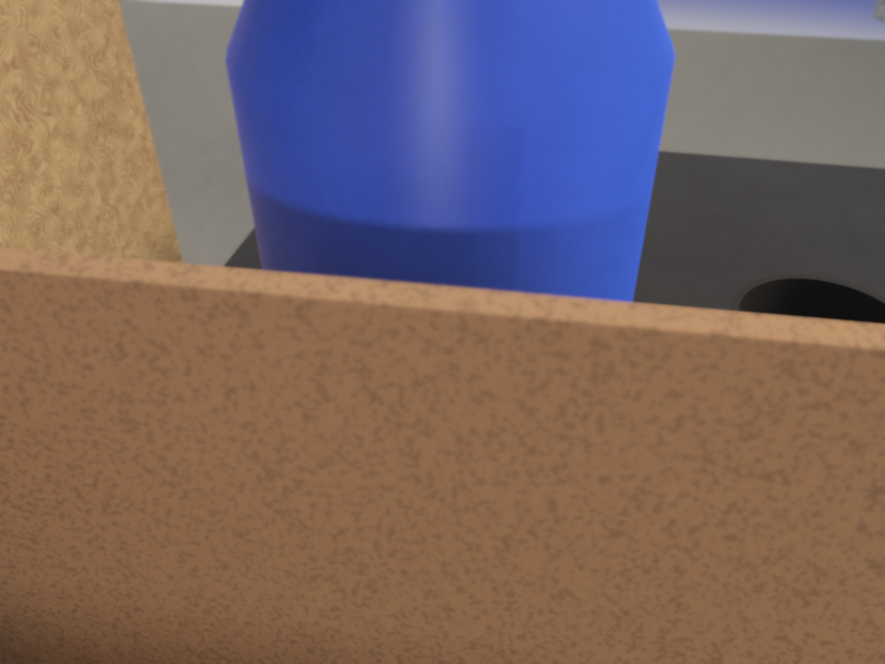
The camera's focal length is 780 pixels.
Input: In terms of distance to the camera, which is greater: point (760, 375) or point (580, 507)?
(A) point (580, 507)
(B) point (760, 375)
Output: (A) point (580, 507)
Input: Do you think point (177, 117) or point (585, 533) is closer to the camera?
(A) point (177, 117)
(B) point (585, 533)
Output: (B) point (585, 533)
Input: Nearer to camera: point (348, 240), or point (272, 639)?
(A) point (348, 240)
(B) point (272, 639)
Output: (A) point (348, 240)
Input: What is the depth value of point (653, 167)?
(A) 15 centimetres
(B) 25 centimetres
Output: (A) 15 centimetres
